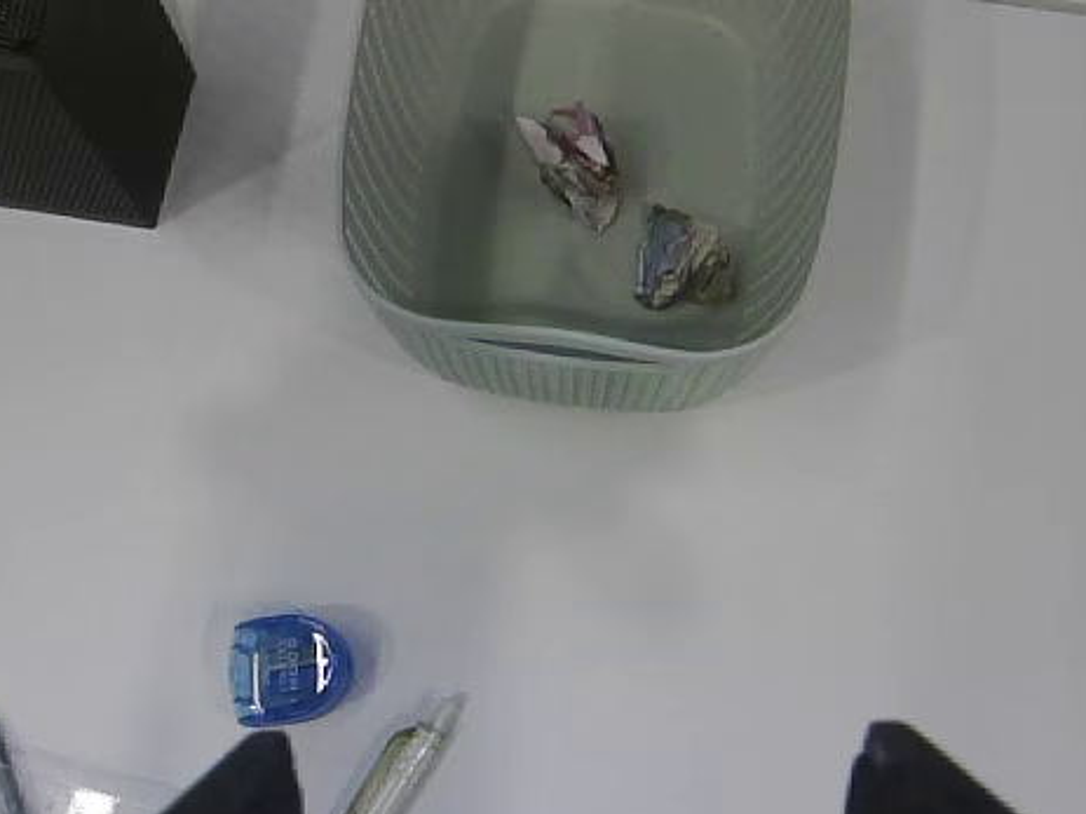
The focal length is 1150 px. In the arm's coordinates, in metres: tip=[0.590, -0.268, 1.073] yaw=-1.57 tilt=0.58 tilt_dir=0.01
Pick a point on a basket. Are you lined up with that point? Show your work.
Basket: at (716, 95)
Spot straight below the gripper: (557, 718)
Offset right in the image ≈ 0.065 m
Offset up in the image ≈ 0.247 m
Image right, in the arm's axes = (cos(yaw), sin(yaw)) = (cos(-1.57), sin(-1.57)) = (0.001, -1.000)
Image up, in the arm's axes = (-sin(yaw), cos(yaw)) = (1.000, 0.001)
Move = offset right * image right + offset up * image up = 0.065 * (0.001, -1.000) + 0.247 * (1.000, 0.001) = (0.247, -0.065) m
New position = tip + move = (0.590, -0.268) + (0.247, -0.065) = (0.837, -0.333) m
Length of the move = sqrt(0.247^2 + (-0.065)^2) = 0.255 m
Lined up (within 0.02 m)? 0.255 >= 0.02, so no
